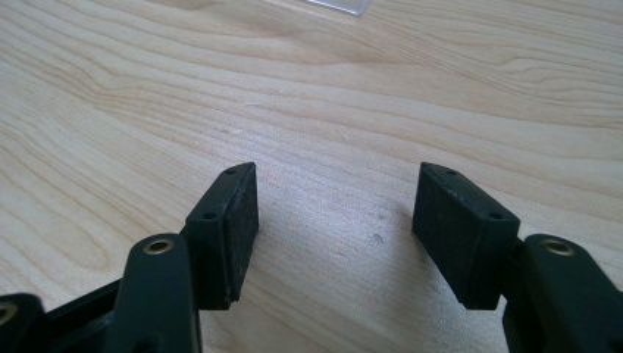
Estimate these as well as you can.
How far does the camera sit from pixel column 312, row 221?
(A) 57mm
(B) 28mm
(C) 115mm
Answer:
(C) 115mm
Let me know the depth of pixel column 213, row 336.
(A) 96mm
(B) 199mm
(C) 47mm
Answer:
(A) 96mm
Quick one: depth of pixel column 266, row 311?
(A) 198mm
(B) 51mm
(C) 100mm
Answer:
(C) 100mm
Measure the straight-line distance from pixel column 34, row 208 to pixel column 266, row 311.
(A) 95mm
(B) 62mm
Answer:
(A) 95mm
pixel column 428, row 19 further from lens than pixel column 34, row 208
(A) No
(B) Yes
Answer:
(B) Yes
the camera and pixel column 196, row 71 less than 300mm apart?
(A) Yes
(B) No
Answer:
(A) Yes
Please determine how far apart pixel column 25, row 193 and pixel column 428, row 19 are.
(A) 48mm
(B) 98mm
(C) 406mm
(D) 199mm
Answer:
(D) 199mm
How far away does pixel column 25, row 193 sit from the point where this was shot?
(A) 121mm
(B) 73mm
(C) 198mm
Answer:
(A) 121mm
